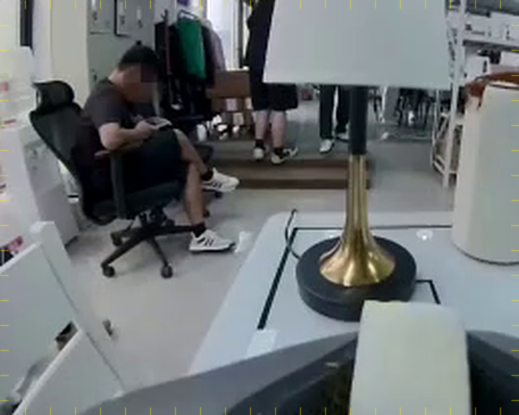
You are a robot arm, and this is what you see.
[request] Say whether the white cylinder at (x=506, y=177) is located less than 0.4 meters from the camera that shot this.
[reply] yes
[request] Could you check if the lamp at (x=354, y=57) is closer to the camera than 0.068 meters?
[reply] no
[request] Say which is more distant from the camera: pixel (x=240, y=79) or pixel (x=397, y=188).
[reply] pixel (x=240, y=79)
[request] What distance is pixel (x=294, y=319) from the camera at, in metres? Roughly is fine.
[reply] 0.3 meters
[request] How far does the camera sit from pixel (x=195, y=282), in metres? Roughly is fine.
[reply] 1.8 meters
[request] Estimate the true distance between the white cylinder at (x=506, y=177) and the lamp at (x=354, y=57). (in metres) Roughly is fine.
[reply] 0.2 meters
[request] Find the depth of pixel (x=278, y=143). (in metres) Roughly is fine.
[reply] 3.2 meters
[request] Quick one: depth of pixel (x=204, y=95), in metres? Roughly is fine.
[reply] 3.9 meters
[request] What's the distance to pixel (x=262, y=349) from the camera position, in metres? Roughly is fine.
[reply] 0.3 meters
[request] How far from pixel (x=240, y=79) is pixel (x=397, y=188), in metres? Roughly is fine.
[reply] 2.3 meters
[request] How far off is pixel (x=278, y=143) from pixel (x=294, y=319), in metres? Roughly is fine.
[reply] 3.0 meters
